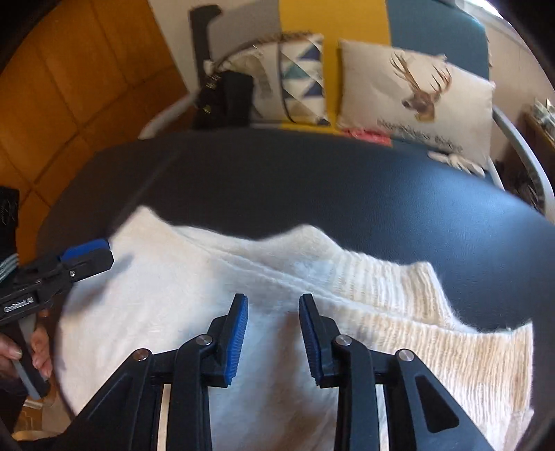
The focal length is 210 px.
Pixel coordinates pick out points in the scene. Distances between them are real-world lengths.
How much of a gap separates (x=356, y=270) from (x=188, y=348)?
120mm

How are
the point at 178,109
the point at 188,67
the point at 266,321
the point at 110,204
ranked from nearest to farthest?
the point at 266,321 → the point at 110,204 → the point at 178,109 → the point at 188,67

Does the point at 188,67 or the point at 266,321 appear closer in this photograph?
the point at 266,321

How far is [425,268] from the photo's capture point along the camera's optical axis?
0.134 metres

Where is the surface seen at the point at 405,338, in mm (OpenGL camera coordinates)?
(83, -61, -106)

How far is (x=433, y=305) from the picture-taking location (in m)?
0.114

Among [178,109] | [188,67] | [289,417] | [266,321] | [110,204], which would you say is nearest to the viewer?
[289,417]

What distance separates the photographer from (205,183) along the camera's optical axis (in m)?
0.251

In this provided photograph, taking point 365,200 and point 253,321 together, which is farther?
point 365,200

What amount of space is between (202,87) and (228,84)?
177mm

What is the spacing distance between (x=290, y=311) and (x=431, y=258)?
0.396 feet

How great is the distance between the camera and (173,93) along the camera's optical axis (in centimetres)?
101.8

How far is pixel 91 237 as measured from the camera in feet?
0.871

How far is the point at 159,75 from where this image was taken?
86.2cm

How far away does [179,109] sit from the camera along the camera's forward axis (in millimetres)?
654

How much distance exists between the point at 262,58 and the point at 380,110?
15.69 inches

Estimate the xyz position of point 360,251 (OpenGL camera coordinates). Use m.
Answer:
(0.068, -0.007, -0.157)

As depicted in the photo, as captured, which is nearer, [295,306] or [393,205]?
[295,306]

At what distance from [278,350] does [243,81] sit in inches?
27.72

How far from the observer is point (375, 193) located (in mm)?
186

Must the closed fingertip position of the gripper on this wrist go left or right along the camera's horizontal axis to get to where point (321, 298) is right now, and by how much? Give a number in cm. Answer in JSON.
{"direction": "right", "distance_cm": 3.0}

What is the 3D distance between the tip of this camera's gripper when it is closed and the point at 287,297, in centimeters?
1.2

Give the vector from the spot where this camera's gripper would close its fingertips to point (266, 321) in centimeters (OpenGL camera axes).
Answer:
(-0.5, -1.4, -0.2)

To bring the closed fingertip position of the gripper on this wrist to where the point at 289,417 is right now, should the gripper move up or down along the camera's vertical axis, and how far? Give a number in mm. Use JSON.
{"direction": "down", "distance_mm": 63}

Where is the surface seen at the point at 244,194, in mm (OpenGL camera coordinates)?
(-29, 50, -222)

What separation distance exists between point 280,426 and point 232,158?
28.6cm

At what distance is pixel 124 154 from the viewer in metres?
0.439
